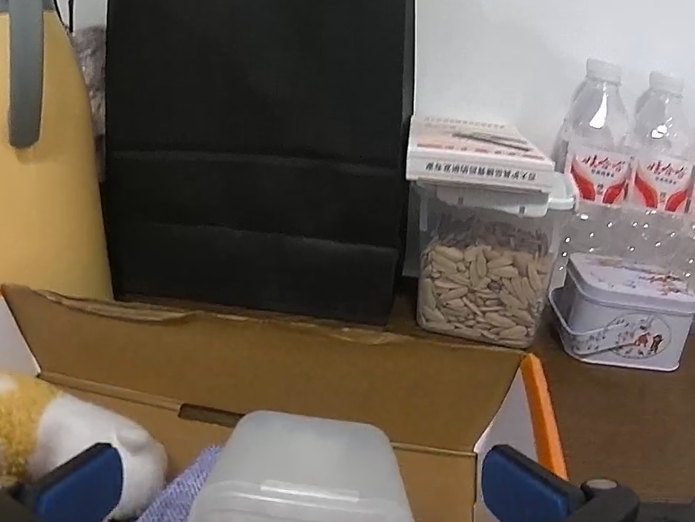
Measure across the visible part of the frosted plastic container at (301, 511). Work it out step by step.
True size ≈ 6.0 cm
Opposite edges: (190, 512), (407, 499)
Size in pixels = sqrt((407 - 190)^2 + (512 - 499)^2) = 217 px
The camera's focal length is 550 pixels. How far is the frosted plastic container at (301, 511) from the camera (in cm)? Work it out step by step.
Distance from the camera = focal length * true size / size in pixels = 550 * 6.0 / 217 = 15.2 cm
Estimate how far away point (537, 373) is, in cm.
23.9
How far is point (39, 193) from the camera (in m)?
0.334
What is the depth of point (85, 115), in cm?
35.9
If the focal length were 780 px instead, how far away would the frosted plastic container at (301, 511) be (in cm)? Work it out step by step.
Distance from the camera = focal length * true size / size in pixels = 780 * 6.0 / 217 = 21.6 cm
